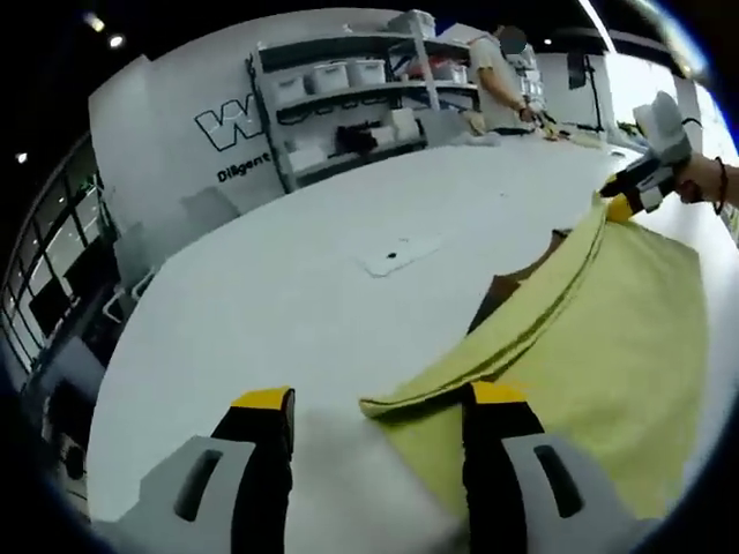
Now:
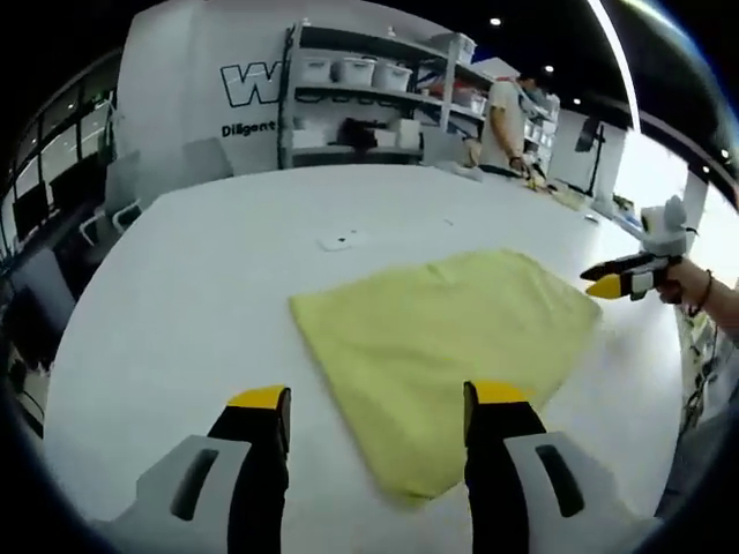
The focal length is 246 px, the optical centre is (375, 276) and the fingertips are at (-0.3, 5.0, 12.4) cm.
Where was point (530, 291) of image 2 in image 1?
[642, 258]
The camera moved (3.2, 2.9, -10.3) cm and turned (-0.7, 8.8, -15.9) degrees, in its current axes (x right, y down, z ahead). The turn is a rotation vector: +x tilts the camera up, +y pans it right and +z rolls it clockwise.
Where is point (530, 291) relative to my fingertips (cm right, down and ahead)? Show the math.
Same point in image 1: (642, 258)
Lens distortion: too large to triangulate
Depth ≈ 27.8 cm
Right of the camera ≈ 20.6 cm
Down from the camera ≈ 2.0 cm
From the fingertips = (right, down, depth) - fingertips = (20.6, 2.0, 27.8) - (-0.3, 5.0, 12.4) = (20.9, -3.0, 15.4) cm
Between the fingers? no
